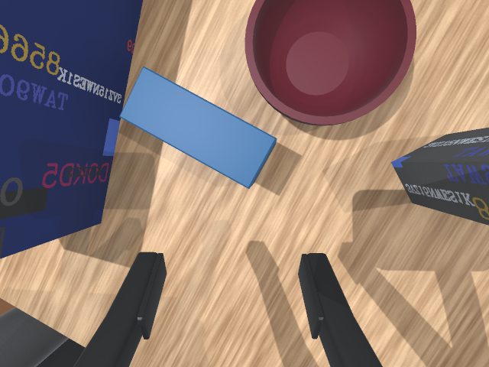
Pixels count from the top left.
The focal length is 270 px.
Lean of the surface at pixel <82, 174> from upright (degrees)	0
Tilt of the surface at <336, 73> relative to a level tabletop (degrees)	0
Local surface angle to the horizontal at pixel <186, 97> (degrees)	0
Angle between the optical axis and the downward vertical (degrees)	7
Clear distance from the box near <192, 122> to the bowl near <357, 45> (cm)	1.4
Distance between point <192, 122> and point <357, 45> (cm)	11.3
